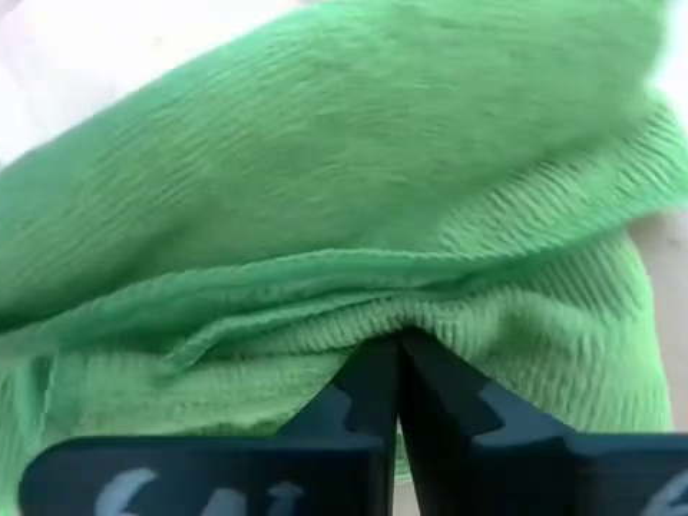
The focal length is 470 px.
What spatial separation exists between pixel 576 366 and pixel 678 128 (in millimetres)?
56

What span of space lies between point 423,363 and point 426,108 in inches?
1.83

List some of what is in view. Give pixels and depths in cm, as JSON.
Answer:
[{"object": "green towel", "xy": [367, 318], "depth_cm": 9.8}]

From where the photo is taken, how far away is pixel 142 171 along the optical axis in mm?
78

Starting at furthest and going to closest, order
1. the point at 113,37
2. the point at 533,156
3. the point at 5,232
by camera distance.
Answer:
the point at 113,37 → the point at 533,156 → the point at 5,232

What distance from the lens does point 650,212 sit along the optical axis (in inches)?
4.09

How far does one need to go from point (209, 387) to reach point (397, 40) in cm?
7.7

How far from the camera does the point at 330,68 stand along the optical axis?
79 millimetres

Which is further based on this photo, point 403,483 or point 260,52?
point 403,483

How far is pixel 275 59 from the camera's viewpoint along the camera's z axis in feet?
0.255

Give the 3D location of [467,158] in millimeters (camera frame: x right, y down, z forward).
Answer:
(25, -20, 93)

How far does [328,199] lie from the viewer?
9.0 cm

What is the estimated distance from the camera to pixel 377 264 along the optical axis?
0.313 feet

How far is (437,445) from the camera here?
7.1 centimetres

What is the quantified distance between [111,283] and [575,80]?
97mm

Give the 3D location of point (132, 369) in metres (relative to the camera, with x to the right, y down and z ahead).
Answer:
(-0.043, 0.023, 0.095)

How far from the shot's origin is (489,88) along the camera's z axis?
0.284 ft
